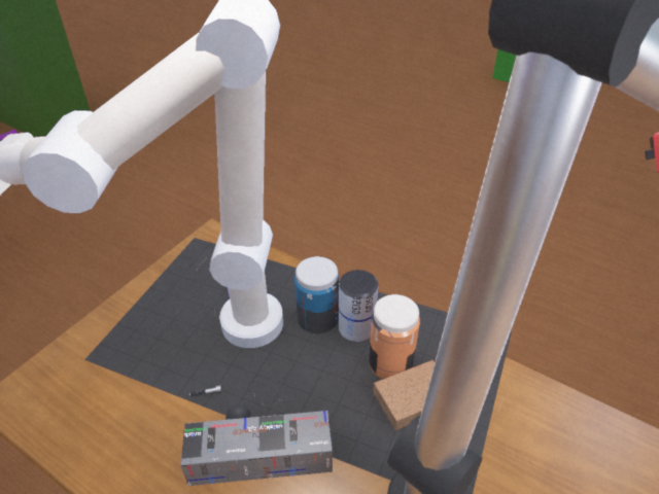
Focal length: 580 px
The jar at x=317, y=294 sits 0.966 m from the camera.
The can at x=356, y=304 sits 0.956 m from the camera.
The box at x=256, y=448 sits 0.811 m from the camera.
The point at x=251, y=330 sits 1.003 m from the camera.
